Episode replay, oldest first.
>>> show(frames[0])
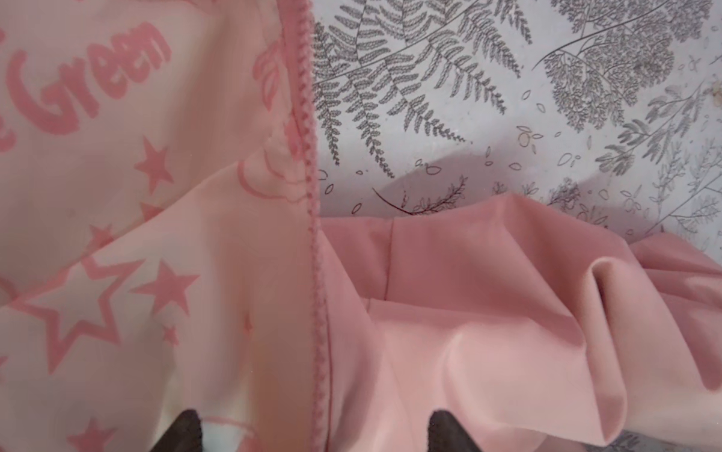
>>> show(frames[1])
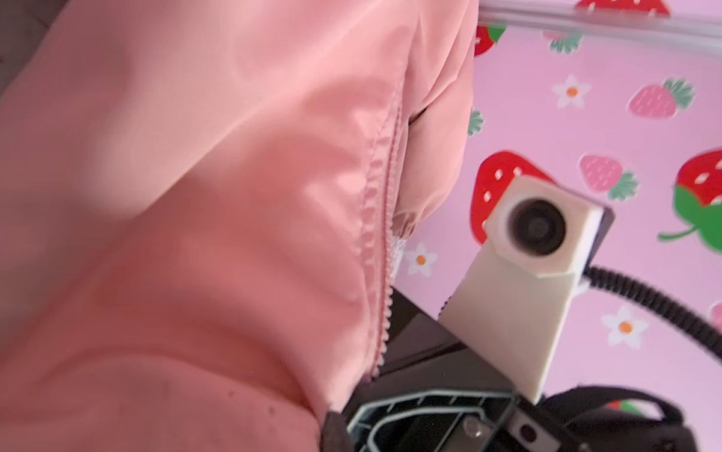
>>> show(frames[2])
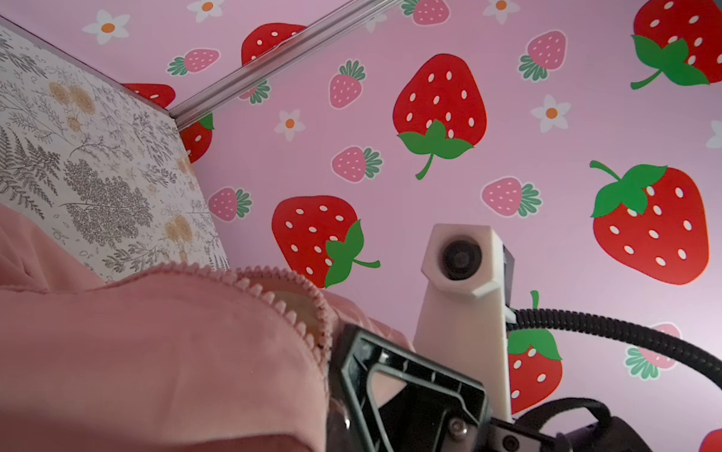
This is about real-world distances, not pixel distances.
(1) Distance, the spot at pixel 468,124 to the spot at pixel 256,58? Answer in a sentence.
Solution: The segment joining the spot at pixel 468,124 and the spot at pixel 256,58 has a length of 42.1cm.
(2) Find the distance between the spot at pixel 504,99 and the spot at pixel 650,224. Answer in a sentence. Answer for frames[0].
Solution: Measured point to point, the spot at pixel 504,99 and the spot at pixel 650,224 are 14.0cm apart.
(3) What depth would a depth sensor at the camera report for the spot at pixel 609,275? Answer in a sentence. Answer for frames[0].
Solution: The spot at pixel 609,275 lies at roughly 17.3cm from the camera.
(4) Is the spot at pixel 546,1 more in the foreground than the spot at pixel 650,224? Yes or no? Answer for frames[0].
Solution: yes
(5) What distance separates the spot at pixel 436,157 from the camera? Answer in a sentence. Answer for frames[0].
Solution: The depth of the spot at pixel 436,157 is 19.6cm.
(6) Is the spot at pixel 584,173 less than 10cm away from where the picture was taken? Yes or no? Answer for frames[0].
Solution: no
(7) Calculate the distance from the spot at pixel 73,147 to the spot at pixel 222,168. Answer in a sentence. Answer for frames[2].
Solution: The Euclidean distance from the spot at pixel 73,147 to the spot at pixel 222,168 measures 36.4cm.
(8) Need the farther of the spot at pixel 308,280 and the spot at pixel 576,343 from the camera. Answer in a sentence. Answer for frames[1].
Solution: Between the spot at pixel 308,280 and the spot at pixel 576,343, the greater distance from the camera belongs to the spot at pixel 576,343.
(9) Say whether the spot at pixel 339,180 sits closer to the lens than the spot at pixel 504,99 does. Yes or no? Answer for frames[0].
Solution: yes
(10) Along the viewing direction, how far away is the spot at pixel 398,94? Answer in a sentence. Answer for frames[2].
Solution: The camera is separated from the spot at pixel 398,94 by 75.8cm.
